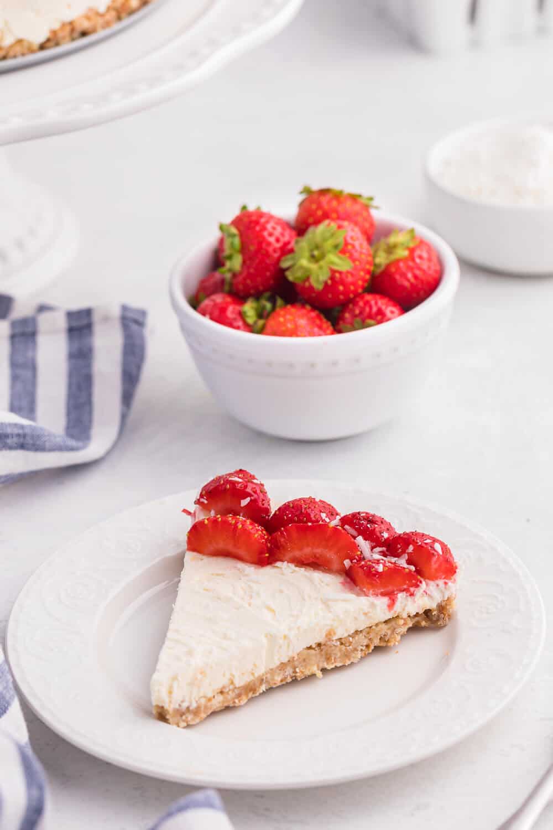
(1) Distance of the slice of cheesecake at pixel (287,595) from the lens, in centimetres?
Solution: around 67.6 centimetres
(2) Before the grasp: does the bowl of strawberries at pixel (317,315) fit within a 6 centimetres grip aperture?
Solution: no
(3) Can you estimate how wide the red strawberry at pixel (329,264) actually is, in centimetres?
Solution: around 3.8 centimetres
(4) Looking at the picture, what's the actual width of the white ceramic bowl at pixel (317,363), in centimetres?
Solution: around 10.9 centimetres
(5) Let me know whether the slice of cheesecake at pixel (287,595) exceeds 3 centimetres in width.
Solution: yes
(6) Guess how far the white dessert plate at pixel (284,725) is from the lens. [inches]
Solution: around 25.5 inches
